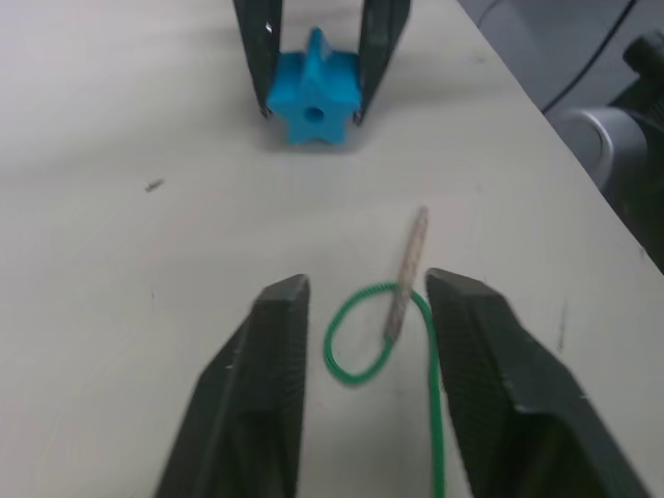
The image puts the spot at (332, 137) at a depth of 0.157 meters.
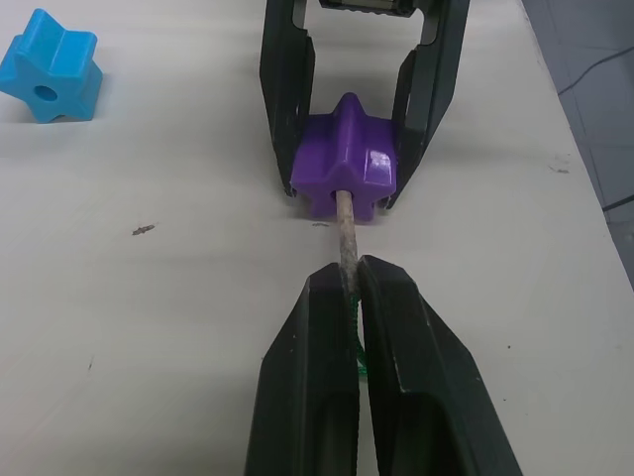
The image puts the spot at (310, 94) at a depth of 0.131 meters.
